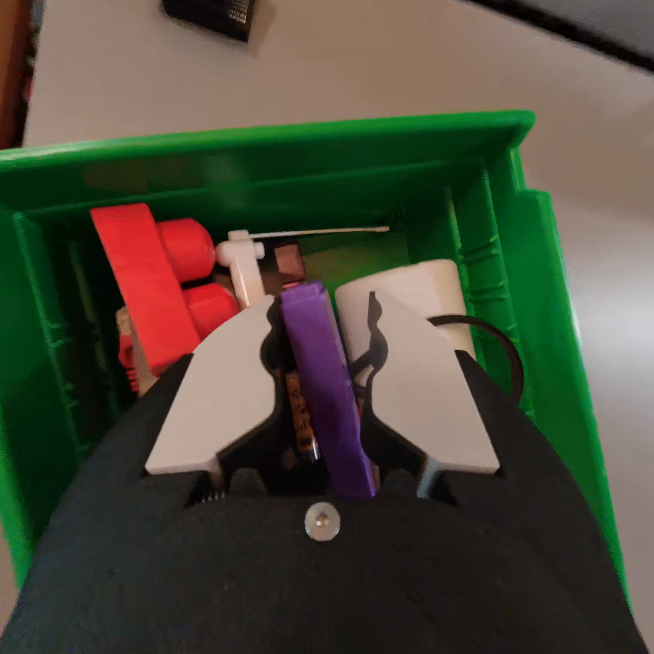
Question: Work out how far the purple bar at x=318, y=367 is from the camera's viewpoint. Tell me briefly.
Answer: 13.0cm.

Question: Checking: how far is the orange-black battery at x=299, y=405 from the purple bar at x=318, y=367? Tell me briefly.
Answer: Around 2.3cm.

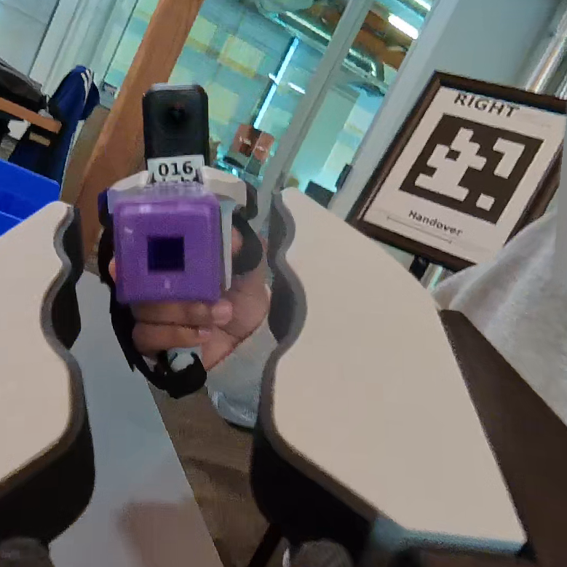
Question: Work out how far the surface at x=283, y=147 is from the camera's viewpoint. Tell me briefly.
Answer: 429.0cm.

Question: Checking: how far is the surface at x=29, y=178 from the surface at x=283, y=147? Tell me briefly.
Answer: Around 386.2cm.

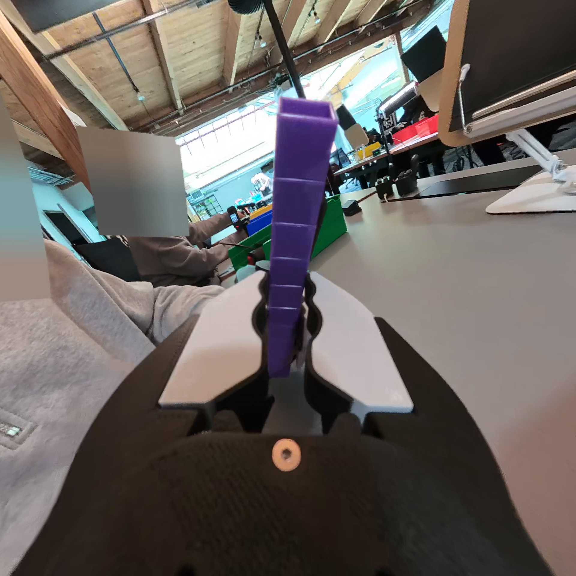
Question: Work out how far the surface at x=429, y=76 is from the camera's viewpoint. Tell me briefly.
Answer: 165.8cm.

Question: Checking: how far is the bar at x=299, y=199 from the green bin at x=330, y=227? Tell me briefly.
Answer: Around 57.1cm.

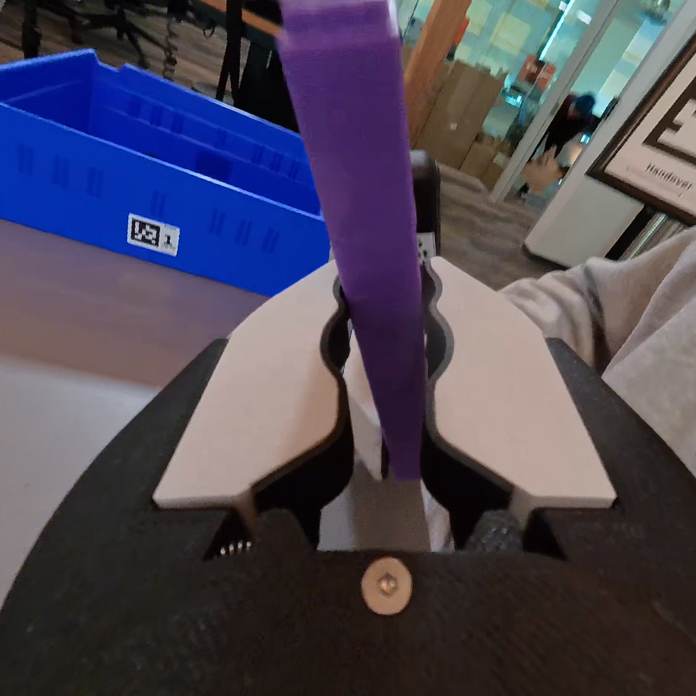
Question: Work out how far the surface at x=85, y=409 is from the camera's viewpoint. Tell me briefly.
Answer: 28.5cm.

Question: Checking: how far is the bar at x=359, y=171 from the blue bin at x=105, y=171? Tell me briefly.
Answer: Around 33.3cm.

